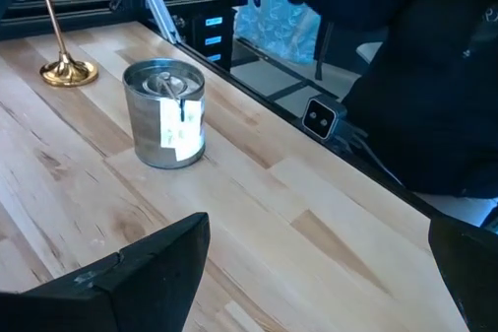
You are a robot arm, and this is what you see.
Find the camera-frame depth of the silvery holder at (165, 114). 11.8 in.
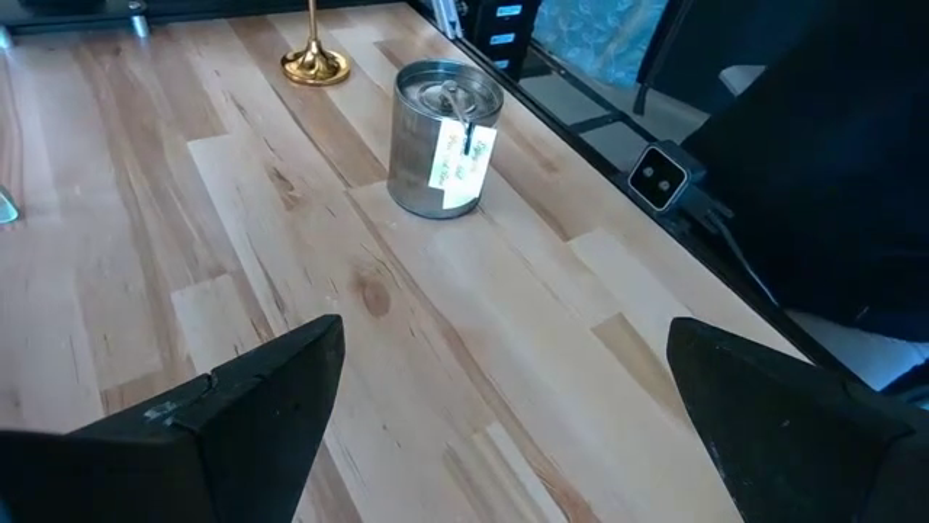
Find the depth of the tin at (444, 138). 12.2 in.
